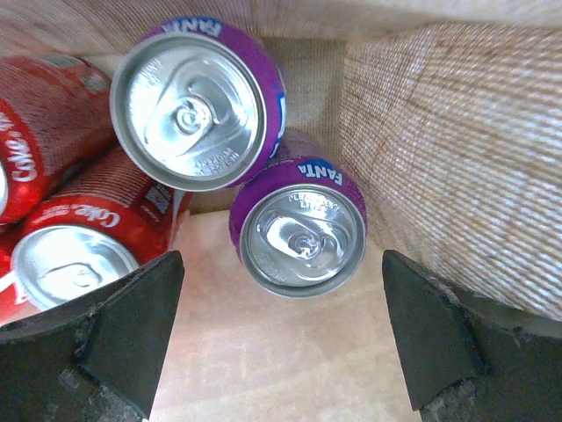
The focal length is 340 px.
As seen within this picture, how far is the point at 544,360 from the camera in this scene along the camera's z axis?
54 millimetres

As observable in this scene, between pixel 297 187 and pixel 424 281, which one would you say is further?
pixel 297 187

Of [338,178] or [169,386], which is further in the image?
[169,386]

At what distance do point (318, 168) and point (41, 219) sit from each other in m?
0.12

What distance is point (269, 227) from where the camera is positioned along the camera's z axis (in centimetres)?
13.6

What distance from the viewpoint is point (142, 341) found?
106 millimetres

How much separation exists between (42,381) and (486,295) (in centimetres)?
10.5

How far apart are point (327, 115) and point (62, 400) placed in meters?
0.20

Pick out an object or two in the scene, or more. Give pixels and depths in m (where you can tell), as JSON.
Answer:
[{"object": "coarse-woven canvas bag", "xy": [439, 132]}, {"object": "loose purple aluminium can", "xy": [303, 237], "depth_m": 0.136}]

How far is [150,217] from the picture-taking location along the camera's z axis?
16.1cm

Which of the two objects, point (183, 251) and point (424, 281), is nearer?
point (424, 281)

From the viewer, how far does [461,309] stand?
82 mm

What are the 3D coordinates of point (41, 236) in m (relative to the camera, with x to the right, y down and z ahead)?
(-0.099, 0.010, 0.137)

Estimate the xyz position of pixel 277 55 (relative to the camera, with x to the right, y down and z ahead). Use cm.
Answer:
(-0.5, -9.6, 21.3)

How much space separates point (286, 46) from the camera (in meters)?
0.21

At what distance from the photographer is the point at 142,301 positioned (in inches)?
4.19

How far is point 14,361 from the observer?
5.7 centimetres

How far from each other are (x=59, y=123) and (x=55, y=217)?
0.145ft
